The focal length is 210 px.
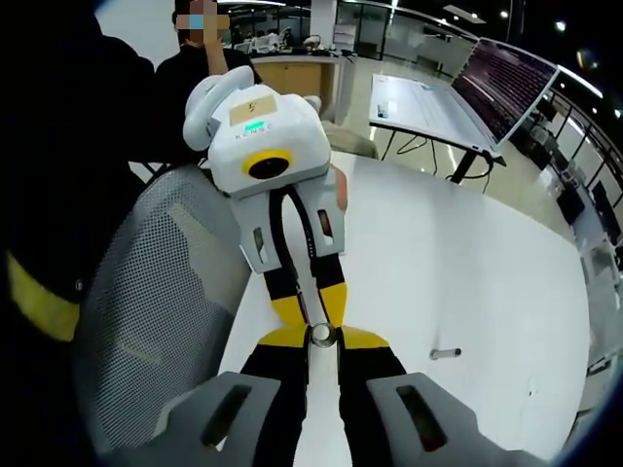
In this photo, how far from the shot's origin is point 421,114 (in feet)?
0.998

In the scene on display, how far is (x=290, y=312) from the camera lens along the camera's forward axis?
149 mm

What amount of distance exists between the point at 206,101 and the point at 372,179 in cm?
36.0

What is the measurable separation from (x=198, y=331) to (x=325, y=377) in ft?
0.577

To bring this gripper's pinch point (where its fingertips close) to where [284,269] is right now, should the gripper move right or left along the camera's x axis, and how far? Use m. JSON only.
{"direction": "left", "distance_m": 0.030}

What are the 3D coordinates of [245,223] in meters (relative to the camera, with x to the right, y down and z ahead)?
(-0.055, -0.011, 0.148)

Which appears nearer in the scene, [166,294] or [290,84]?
[166,294]

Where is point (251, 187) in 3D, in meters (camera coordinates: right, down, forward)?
(-0.044, -0.033, 0.126)

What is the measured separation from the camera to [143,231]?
15.5 centimetres

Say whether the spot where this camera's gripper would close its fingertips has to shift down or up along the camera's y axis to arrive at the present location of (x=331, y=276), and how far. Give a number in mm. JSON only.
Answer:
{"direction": "up", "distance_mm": 33}

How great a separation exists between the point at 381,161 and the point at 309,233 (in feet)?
1.166

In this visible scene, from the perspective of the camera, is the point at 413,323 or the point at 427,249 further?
the point at 427,249

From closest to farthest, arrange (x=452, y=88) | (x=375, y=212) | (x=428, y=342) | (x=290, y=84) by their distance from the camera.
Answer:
(x=428, y=342) < (x=375, y=212) < (x=452, y=88) < (x=290, y=84)

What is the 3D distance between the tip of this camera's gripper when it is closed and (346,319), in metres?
0.143

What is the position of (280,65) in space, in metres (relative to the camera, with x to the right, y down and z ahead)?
(-0.355, -1.598, 1.390)

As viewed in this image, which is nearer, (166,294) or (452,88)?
(166,294)

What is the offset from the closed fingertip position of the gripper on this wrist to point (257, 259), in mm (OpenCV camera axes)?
(-50, -46, 24)

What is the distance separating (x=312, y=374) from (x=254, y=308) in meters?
0.117

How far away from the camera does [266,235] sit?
0.149 m

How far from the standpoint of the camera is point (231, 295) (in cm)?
27.8

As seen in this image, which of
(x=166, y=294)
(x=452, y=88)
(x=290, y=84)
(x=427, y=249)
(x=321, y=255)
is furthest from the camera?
(x=290, y=84)

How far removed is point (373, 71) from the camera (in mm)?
3481

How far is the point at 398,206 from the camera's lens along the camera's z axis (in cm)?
36.2

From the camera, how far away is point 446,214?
0.359 meters

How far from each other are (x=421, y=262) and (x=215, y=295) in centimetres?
31.4

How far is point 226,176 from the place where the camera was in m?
0.099

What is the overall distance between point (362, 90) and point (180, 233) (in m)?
3.608
